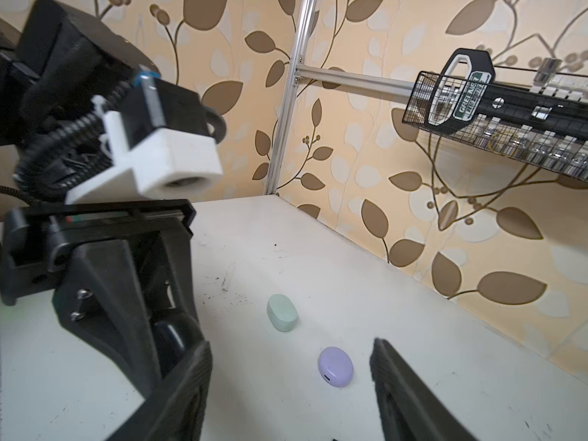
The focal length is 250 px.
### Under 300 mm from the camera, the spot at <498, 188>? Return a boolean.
false

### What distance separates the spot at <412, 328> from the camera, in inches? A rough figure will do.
approximately 19 in

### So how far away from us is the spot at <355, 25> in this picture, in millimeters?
approximately 701 mm

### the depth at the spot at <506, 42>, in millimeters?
approximately 500 mm

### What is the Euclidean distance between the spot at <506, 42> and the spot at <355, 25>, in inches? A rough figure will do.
approximately 15 in

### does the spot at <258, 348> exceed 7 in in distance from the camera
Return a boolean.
true

